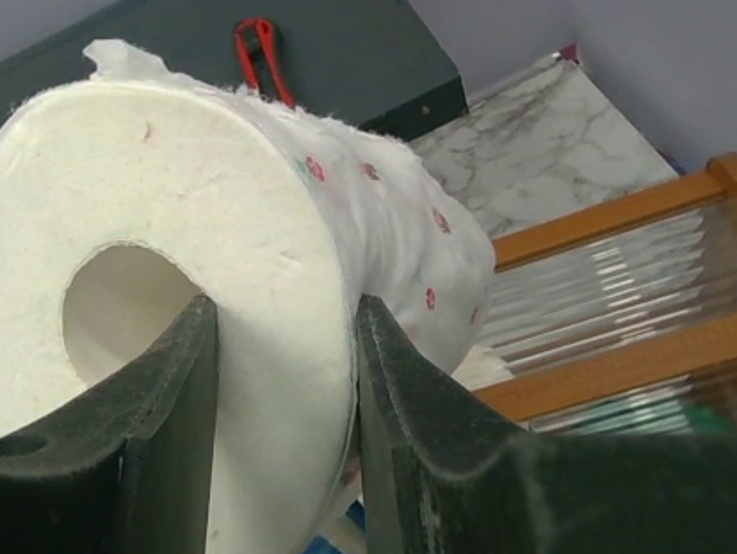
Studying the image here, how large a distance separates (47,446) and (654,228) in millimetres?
369

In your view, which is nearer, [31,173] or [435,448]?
[435,448]

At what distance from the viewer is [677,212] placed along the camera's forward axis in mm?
382

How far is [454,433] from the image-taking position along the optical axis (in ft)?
0.259

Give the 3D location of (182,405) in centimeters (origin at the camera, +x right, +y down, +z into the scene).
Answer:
(-2.4, 1.6, 8.9)

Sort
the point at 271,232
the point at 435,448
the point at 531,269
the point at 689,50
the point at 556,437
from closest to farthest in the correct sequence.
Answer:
the point at 556,437 < the point at 435,448 < the point at 271,232 < the point at 531,269 < the point at 689,50

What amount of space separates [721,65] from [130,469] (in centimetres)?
67.7

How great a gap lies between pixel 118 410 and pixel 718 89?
686 millimetres

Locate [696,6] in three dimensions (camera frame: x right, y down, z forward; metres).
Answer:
(0.287, -0.237, 0.610)

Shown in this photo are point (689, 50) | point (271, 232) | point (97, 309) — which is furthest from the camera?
point (689, 50)

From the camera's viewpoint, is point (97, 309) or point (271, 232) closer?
point (271, 232)

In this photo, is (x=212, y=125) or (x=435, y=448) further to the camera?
(x=212, y=125)

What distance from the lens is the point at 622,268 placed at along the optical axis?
1.277 feet

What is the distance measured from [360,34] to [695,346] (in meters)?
0.323

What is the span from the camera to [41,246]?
0.490ft

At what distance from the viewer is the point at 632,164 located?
75.8 centimetres

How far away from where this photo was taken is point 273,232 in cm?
13.2

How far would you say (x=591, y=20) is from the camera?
32.10 inches

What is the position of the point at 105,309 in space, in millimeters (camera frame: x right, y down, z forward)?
(-60, 7, 156)

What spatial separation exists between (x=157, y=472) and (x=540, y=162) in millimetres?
766

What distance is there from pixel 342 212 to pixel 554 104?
0.761m

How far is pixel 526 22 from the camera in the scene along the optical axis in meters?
0.835

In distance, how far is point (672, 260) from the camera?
38.6 centimetres
